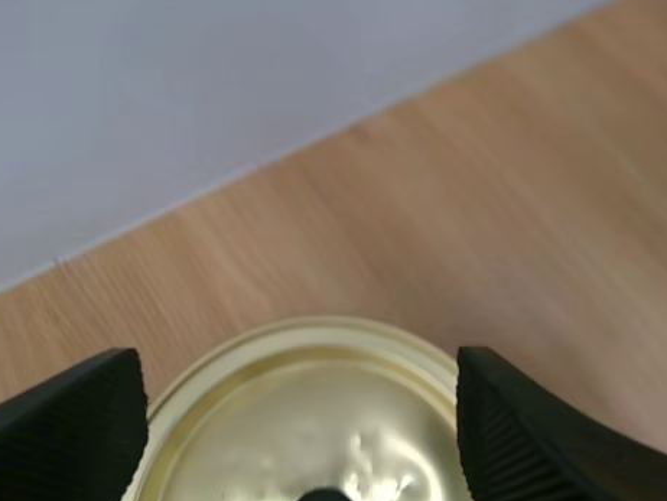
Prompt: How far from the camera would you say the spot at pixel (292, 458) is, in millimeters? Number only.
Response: 231

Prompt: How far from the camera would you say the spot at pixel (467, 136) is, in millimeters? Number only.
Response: 392

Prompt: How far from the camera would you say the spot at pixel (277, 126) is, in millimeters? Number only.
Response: 362

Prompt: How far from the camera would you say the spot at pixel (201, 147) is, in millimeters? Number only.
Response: 340

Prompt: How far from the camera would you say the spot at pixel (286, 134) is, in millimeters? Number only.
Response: 374

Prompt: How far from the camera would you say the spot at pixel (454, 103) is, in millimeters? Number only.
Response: 407

